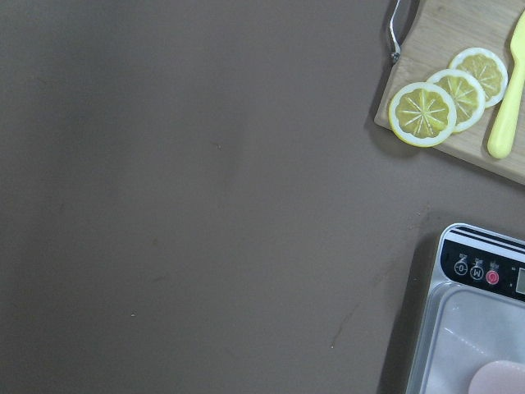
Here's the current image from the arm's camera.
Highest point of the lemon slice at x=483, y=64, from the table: 1.8 cm.
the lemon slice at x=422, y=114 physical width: 5.9 cm.
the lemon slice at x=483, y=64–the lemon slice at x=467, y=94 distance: 4.0 cm.
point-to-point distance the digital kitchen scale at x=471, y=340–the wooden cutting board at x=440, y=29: 27.4 cm.
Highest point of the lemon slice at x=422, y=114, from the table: 2.5 cm.
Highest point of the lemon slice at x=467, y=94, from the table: 2.2 cm.
